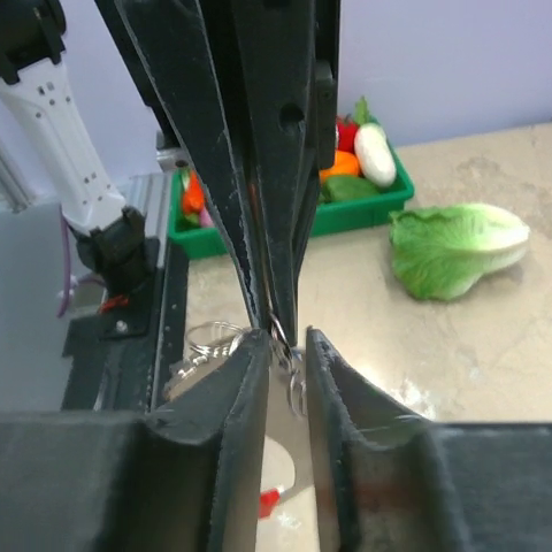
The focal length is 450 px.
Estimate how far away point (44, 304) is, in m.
0.678
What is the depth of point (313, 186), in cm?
19.5
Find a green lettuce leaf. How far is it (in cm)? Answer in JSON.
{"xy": [446, 247], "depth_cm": 56.2}
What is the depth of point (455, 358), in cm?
53.9
